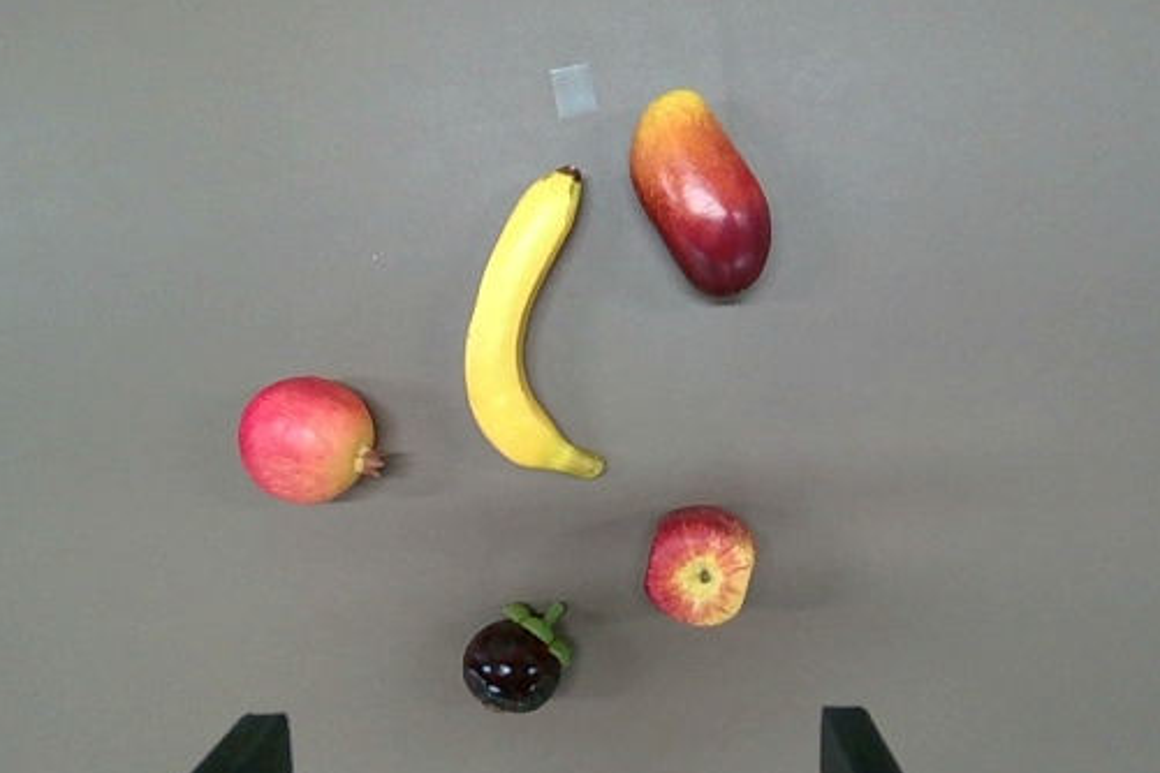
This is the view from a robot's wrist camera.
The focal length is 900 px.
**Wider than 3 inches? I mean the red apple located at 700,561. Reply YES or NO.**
NO

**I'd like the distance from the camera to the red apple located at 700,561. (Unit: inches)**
I'd estimate 20.6 inches.

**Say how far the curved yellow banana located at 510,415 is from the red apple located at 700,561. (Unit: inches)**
Somewhere around 5.6 inches.

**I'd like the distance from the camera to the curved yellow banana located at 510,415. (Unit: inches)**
Estimated at 21.4 inches.

